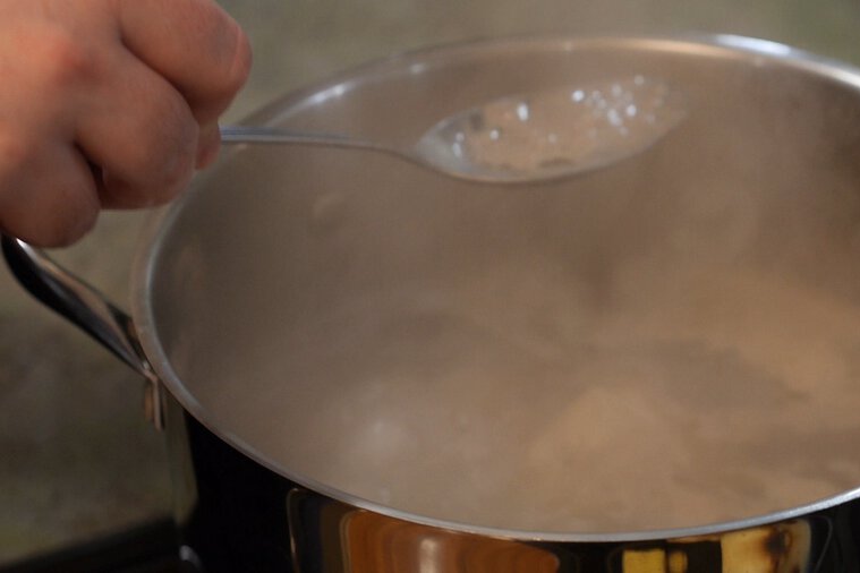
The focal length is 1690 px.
**Question:** How far away from the viewer does the spoon at (519, 133) sit? No need to be exact. Say it as you would aloud.
**Answer:** Forty-six centimetres

**Question:** Looking at this photo, what's the depth of the spot at pixel (854, 145)? No need to be exact. Say it as you would aloud.
**Answer:** Forty-five centimetres

**Question:** Less than 20 centimetres between the lens and the spot at pixel (65, 410)? Write 1 for yes and 0 for no.
**Answer:** 0

**Question:** Please report the distance between the lens and the spot at pixel (643, 391). No need to be exact. Say it as you would aloud.
**Answer:** Forty-six centimetres

**Question:** Say the depth of the spot at pixel (773, 257). No need to be exact. Say it as you would aloud.
**Answer:** Forty-eight centimetres

